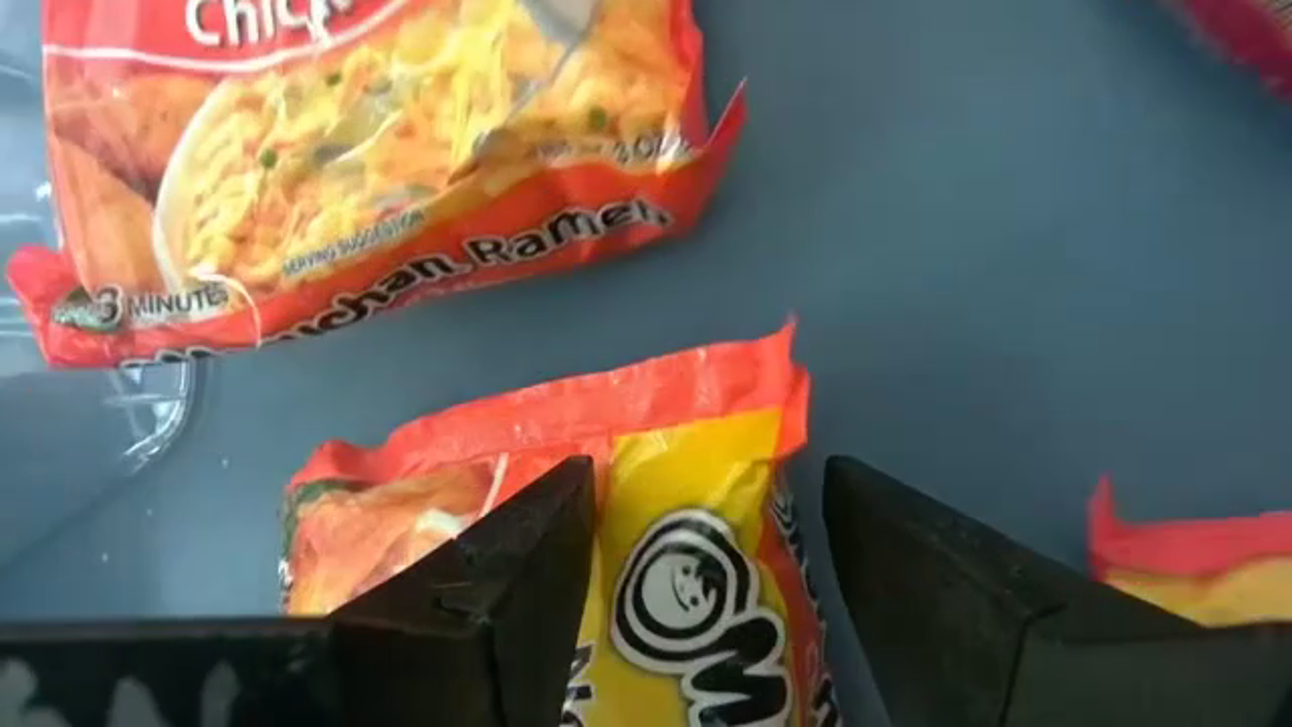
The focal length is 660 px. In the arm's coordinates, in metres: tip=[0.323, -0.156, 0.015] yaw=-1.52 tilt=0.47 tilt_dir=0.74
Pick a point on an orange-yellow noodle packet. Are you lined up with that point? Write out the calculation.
Orange-yellow noodle packet: at (697, 653)
Spot straight below the gripper: (712, 483)
Gap right in the image ~ 0.002 m
Gap up in the image ~ -0.021 m
Image right, in the arm's axes = (cos(yaw), sin(yaw)) = (cos(-1.52), sin(-1.52)) = (0.051, -0.999)
Image up, in the arm's axes = (-sin(yaw), cos(yaw)) = (0.999, 0.051)
Move = gap right * image right + gap up * image up = 0.002 * (0.051, -0.999) + (-0.021) * (0.999, 0.051) = (-0.021, -0.003) m
Goal = tip + move = (0.323, -0.156) + (-0.021, -0.003) = (0.302, -0.159) m
Length of the move = sqrt((-0.021)**2 + (-0.003)**2) = 0.021 m
Lined up (within 0.02 m)? 0.021 >= 0.02, so no
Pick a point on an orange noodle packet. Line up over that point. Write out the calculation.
Orange noodle packet: at (334, 160)
Spot straight below the gripper: (712, 483)
Gap right in the image ~ -0.057 m
Gap up in the image ~ 0.053 m
Image right, in the arm's axes = (cos(yaw), sin(yaw)) = (cos(-1.52), sin(-1.52)) = (0.051, -0.999)
Image up, in the arm's axes = (-sin(yaw), cos(yaw)) = (0.999, 0.051)
Move = gap right * image right + gap up * image up = -0.057 * (0.051, -0.999) + 0.053 * (0.999, 0.051) = (0.050, 0.060) m
Goal = tip + move = (0.323, -0.156) + (0.050, 0.060) = (0.373, -0.096) m
Length of the move = sqrt(0.050**2 + 0.060**2) = 0.078 m
Lined up already (within 0.02 m)? 0.078 >= 0.02, so no
